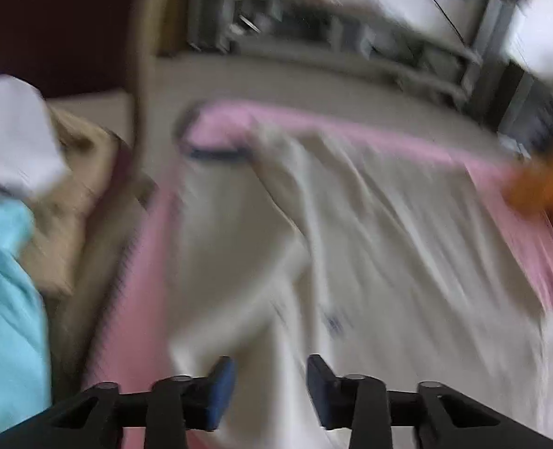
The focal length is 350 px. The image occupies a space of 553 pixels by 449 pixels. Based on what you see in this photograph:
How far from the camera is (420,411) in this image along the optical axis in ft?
0.257

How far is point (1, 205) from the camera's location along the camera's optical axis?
20.7 centimetres

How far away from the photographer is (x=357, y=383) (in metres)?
0.094

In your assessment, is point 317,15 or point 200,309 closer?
point 200,309

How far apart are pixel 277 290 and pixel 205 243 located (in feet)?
0.294

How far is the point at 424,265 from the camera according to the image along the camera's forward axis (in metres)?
0.367

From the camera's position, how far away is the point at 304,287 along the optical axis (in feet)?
1.034

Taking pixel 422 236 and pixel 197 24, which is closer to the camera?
pixel 422 236

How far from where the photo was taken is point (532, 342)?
0.312 m

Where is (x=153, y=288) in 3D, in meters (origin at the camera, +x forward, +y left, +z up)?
(0.289, 0.108, -0.054)

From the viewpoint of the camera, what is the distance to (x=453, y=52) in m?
1.957

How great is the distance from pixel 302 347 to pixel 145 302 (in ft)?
0.454

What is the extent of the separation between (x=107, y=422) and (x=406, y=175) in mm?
523

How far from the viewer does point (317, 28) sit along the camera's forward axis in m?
2.042

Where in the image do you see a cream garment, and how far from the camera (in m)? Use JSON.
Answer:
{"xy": [362, 241], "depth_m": 0.377}

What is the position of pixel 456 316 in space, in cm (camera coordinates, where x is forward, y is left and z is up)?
(31.9, -18.8, -8.9)

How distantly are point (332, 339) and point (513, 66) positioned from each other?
254.4 centimetres

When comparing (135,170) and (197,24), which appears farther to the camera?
(197,24)

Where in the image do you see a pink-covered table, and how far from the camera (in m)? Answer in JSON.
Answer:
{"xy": [549, 250], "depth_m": 0.466}
